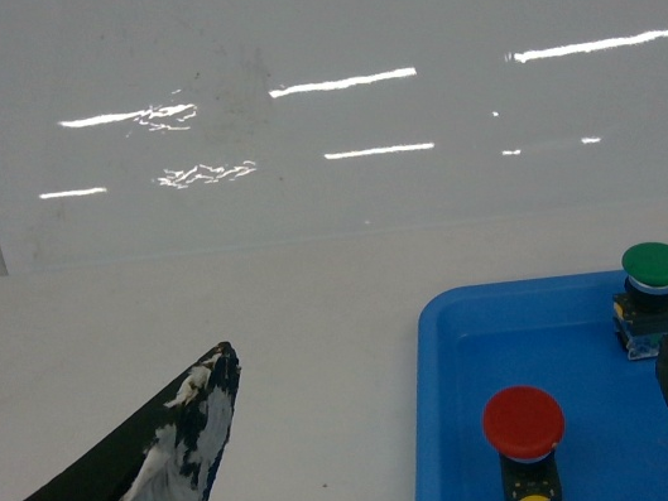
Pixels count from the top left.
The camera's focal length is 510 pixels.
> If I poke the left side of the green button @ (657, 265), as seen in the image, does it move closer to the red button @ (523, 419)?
no
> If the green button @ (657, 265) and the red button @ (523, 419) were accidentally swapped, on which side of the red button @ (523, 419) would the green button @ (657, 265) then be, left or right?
left
